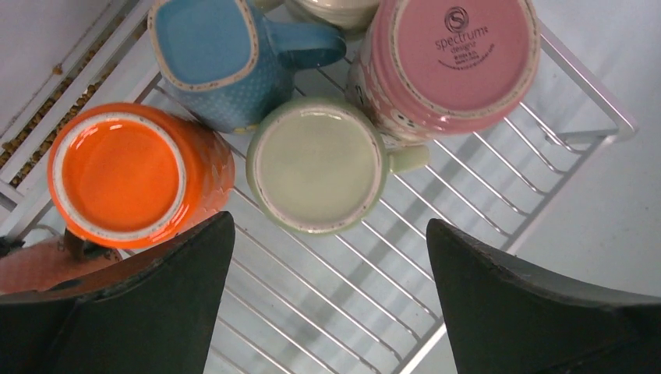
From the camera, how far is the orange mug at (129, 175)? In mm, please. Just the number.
183
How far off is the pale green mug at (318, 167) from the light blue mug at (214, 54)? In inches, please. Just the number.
3.0
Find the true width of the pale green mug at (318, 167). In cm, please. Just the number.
7.8
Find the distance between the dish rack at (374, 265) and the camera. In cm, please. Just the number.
33.0
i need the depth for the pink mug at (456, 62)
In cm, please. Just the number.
16.2
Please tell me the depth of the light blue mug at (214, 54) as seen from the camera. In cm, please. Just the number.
16.2
